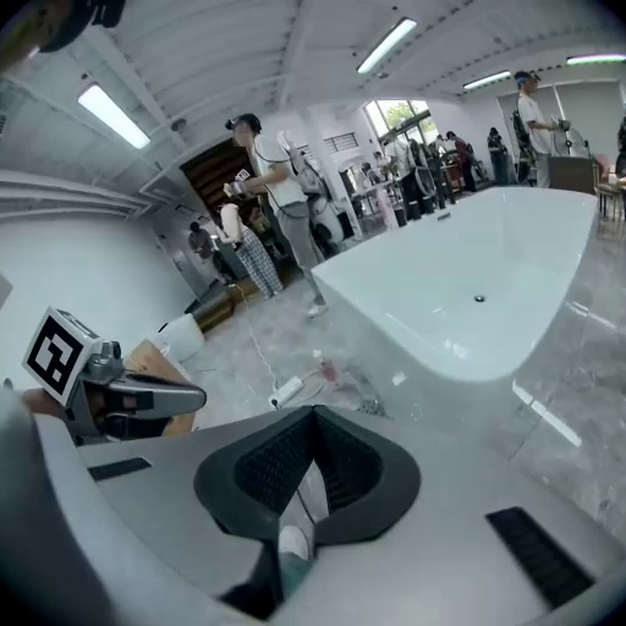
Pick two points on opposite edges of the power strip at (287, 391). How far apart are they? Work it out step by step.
True size ≈ 21.6 cm
Endpoints: (271, 405), (301, 380)
Size in pixels = √((301 − 271)² + (405 − 380)²) = 39 px
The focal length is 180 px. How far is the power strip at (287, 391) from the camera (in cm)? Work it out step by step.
Distance from the camera = focal length × true size / size in pixels = 180 × 21.6 / 39 = 99.7 cm
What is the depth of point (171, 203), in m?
2.916
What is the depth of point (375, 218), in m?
3.215
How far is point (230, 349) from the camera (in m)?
1.762
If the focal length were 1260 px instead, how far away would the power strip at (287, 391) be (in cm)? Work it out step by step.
Distance from the camera = focal length × true size / size in pixels = 1260 × 21.6 / 39 = 697.8 cm
